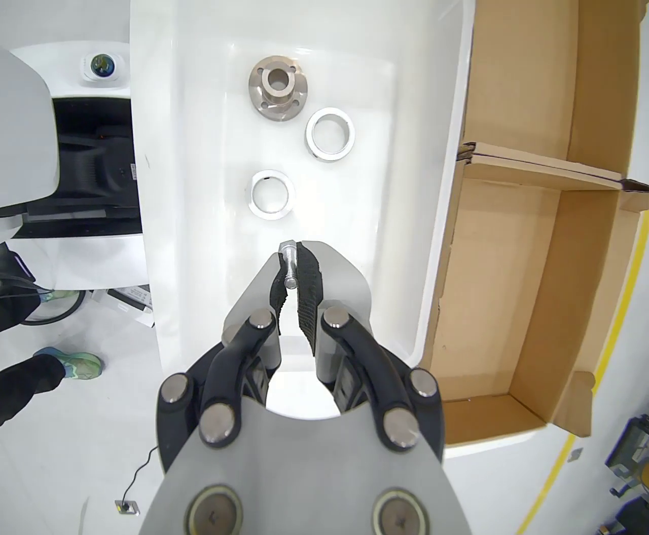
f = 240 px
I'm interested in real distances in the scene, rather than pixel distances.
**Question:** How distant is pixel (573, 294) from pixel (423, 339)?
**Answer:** About 10.0 inches.

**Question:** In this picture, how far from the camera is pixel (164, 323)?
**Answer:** Its depth is about 10.8 inches.

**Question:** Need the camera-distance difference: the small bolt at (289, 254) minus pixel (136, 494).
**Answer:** Close to -36.8 inches.

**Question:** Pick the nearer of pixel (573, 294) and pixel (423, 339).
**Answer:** Pretty sure it's pixel (423, 339).

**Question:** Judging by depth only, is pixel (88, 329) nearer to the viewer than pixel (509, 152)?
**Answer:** No

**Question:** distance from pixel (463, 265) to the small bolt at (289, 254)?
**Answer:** It comes to 10.4 inches.

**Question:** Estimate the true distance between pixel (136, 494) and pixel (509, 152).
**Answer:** 70.2 inches

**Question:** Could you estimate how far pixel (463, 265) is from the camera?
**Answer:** That's 11.8 inches.

